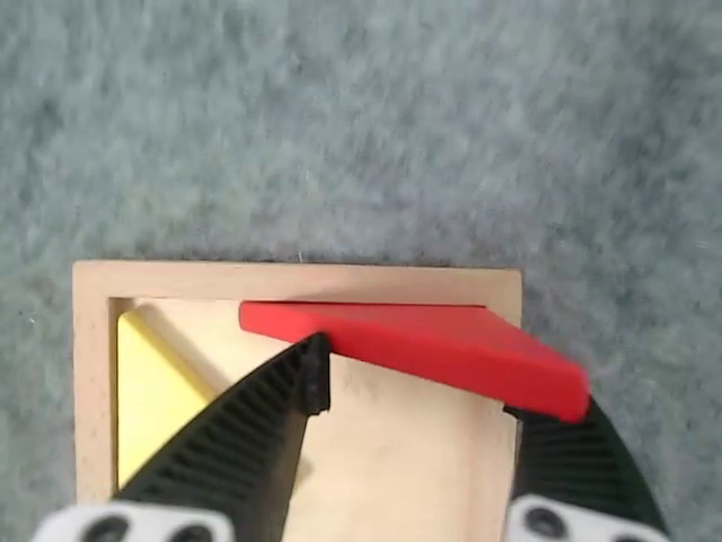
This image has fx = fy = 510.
the point at (540, 524) observed depth: 3 inches
estimated depth of the yellow triangle at (152, 395): 6 inches
distance from the point at (540, 524) to the yellow triangle at (152, 395): 4 inches
the point at (89, 494) depth from viewpoint: 6 inches
the point at (545, 164) camera range: 6 inches
lens-to-point at (357, 50) distance: 6 inches
true distance the point at (143, 313) to the point at (449, 42): 5 inches
